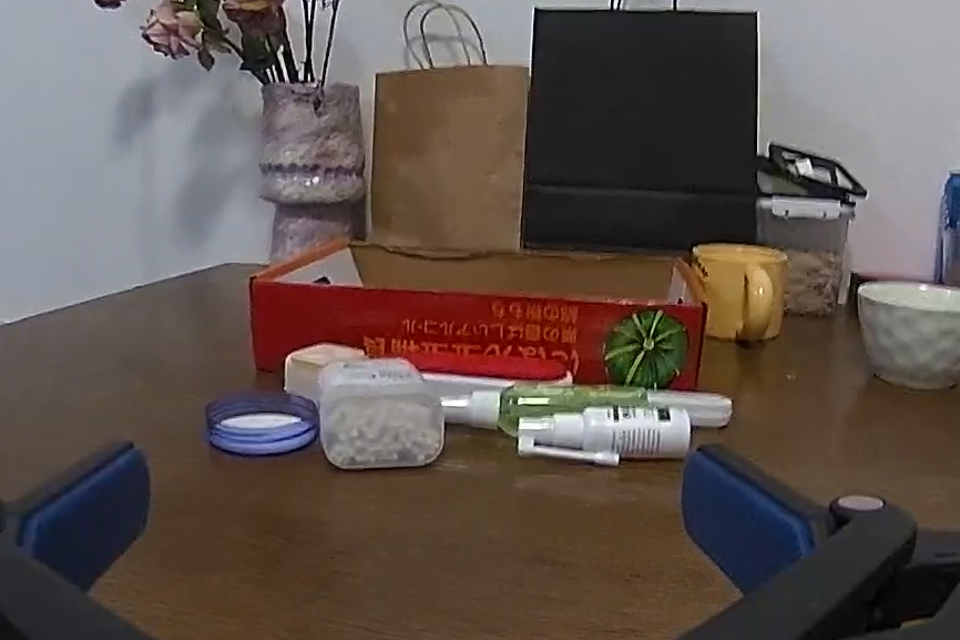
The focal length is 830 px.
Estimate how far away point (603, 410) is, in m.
0.45
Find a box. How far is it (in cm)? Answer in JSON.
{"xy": [376, 298], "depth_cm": 57.5}
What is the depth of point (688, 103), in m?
0.83
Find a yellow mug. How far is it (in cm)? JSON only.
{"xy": [739, 278], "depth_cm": 70.5}
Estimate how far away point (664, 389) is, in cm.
54.0
